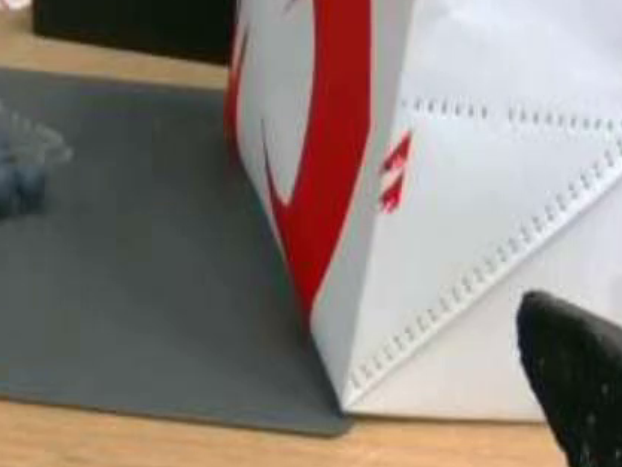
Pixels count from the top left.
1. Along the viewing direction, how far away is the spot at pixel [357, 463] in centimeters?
Roughly 25 centimetres.
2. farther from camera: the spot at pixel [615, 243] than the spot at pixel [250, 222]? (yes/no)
no
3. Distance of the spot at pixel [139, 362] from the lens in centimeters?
The depth is 28 centimetres.
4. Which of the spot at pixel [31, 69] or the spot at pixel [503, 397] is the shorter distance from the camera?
It looks like the spot at pixel [503, 397] is nearer.
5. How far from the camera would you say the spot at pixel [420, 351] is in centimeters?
Depth: 26 centimetres.
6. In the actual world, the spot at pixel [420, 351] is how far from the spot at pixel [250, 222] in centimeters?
They're about 17 centimetres apart.
